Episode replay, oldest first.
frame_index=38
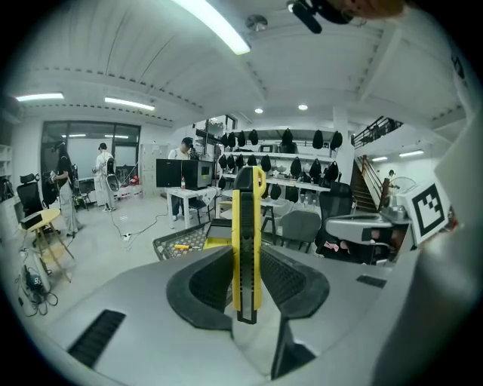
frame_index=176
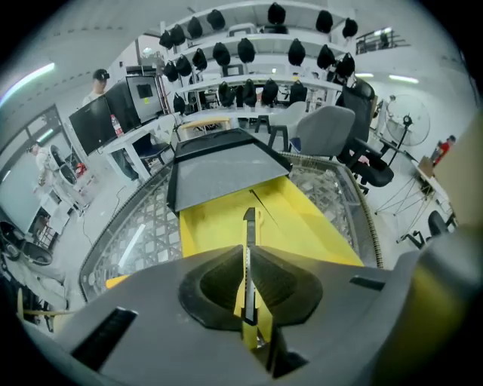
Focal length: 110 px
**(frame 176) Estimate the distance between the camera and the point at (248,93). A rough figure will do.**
Close to 88 cm.

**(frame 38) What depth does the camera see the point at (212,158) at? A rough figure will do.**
It's about 618 cm away.

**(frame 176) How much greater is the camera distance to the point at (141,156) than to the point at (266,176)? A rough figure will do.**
Roughly 89 cm farther from the camera.

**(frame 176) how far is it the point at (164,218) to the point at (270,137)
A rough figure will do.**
It's about 81 cm.

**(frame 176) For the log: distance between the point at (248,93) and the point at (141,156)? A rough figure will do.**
140 cm

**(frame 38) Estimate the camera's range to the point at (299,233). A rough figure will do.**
Estimated at 117 cm.

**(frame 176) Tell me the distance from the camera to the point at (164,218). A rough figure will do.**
Its depth is about 23 cm.

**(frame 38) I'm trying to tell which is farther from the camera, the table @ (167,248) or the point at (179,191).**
The point at (179,191) is the farther one.

